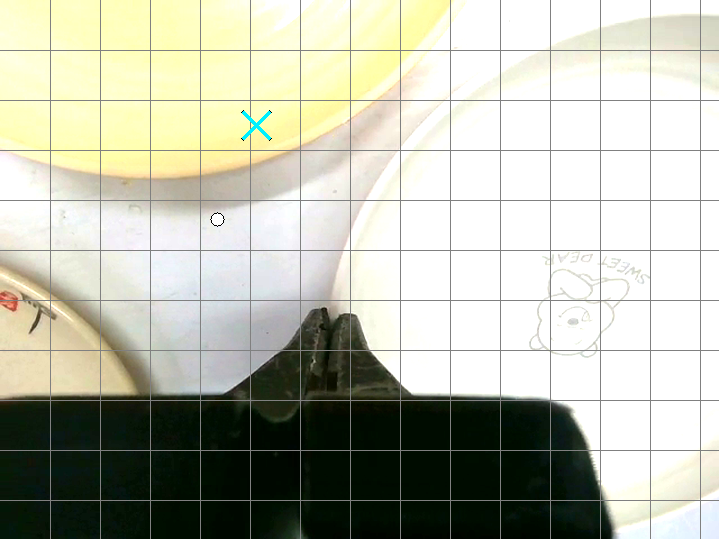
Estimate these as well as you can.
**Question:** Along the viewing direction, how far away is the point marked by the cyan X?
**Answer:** 129 millimetres

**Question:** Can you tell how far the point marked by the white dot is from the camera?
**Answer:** 156 millimetres

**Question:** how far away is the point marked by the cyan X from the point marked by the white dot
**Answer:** 41 millimetres

